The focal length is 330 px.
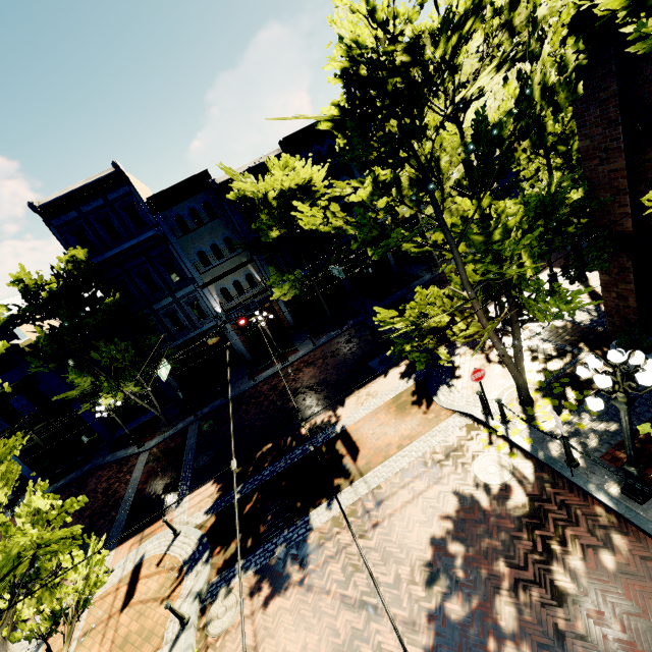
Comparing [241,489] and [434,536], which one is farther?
[241,489]

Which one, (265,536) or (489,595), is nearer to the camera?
(489,595)

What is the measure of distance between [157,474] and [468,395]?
15.0m

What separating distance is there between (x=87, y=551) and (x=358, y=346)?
1500 cm

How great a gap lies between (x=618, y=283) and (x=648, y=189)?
8.22ft

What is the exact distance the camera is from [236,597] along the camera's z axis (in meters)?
8.86

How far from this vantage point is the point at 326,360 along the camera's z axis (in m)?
18.6

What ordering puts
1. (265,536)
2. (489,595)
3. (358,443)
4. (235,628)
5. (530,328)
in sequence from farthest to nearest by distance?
(530,328) > (358,443) > (265,536) > (235,628) > (489,595)

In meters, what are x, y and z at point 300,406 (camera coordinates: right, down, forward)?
(-1.25, 3.88, 15.63)

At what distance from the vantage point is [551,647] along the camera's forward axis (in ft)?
18.3

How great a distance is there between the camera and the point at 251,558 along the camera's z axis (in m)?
9.70

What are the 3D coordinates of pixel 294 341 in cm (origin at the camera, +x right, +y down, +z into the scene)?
(-218, 111, 2286)

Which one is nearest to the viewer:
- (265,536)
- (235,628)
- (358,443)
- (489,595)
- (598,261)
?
(489,595)

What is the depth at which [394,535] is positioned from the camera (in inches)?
331

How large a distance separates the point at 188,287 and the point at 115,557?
1483 centimetres

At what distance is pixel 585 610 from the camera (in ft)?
19.0

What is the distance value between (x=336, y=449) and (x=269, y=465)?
299 centimetres

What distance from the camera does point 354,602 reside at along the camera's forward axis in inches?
296

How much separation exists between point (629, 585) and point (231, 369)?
21.8 meters

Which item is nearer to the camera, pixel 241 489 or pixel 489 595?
pixel 489 595

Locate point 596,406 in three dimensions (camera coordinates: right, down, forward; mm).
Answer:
(4589, 1374, 5531)

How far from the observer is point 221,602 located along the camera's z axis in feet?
29.3

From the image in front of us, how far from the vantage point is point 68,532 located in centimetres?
483
